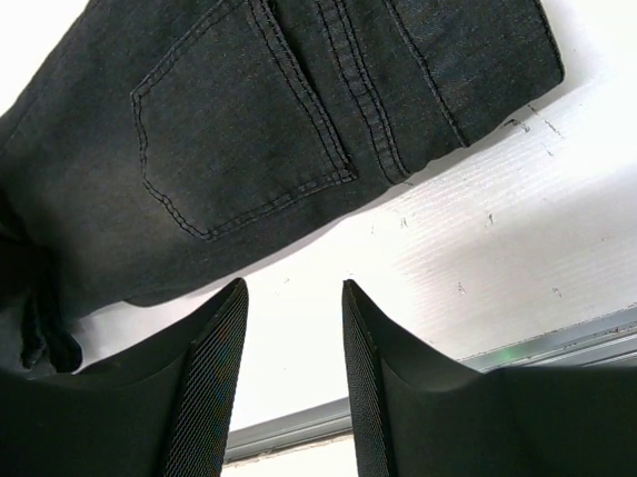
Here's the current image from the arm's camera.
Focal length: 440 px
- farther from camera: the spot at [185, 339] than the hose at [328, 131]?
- Not visible
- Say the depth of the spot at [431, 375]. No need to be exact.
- 0.07 m
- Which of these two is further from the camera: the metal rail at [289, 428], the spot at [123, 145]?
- The metal rail at [289, 428]
